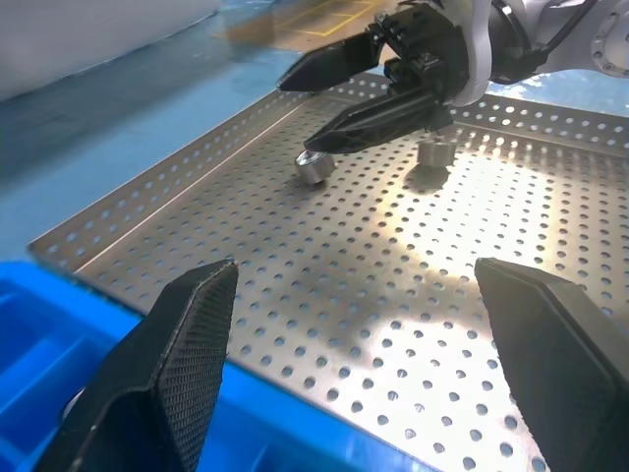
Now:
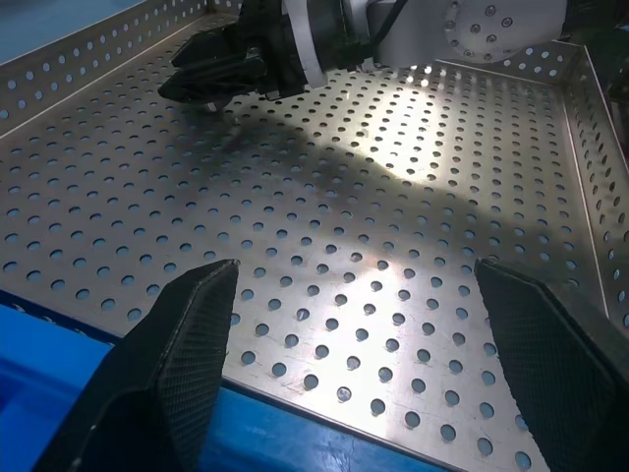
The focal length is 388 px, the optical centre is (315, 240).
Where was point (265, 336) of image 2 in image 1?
[371, 392]
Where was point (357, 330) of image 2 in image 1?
[450, 395]
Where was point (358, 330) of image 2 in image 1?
[451, 395]
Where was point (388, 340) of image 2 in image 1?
[479, 407]
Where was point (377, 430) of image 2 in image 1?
out of view
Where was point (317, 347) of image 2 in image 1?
[415, 406]
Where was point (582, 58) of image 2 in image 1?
out of view
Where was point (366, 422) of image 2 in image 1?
out of view
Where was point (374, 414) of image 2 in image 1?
out of view
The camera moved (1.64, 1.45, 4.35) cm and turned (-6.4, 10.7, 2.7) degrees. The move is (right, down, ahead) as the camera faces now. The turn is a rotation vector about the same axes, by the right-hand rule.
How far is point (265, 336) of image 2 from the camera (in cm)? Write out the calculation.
In image 1: (371, 392)
Lens distortion: small
With the camera's turn undone = (371, 392) rotated by (6.4, -10.7, -2.7) degrees = (303, 342)
Parallax in x = 303 − 265 = 38 px
Pixels from centre = 303 − 315 = -12 px
Depth = (focal length × move right − pixels from centre × move ahead) ÷ parallax = (388 × 1.64 − (-12) × 4.35) ÷ 38 = (636.32 − (-52.2)) ÷ 38 = 688.52 ÷ 38 = 18.1 cm
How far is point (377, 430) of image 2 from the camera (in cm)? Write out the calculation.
In image 1: out of view, so can't triangulate
Estimated depth ≈ 15.7 cm
